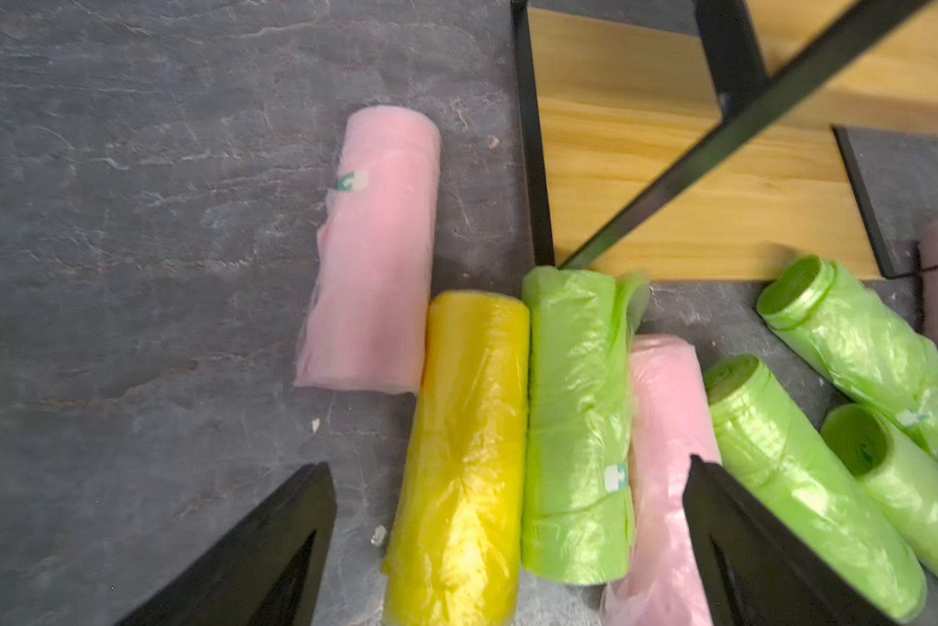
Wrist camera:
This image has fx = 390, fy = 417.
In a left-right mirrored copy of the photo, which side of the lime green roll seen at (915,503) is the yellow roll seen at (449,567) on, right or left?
Right.
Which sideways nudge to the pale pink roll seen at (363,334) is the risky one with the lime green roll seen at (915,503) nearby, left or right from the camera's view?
Right.
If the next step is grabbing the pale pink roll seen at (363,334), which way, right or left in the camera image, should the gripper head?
Left.
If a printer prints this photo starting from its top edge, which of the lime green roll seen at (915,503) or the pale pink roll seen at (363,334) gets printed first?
The pale pink roll.
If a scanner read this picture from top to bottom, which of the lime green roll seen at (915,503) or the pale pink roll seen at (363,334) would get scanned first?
The pale pink roll.
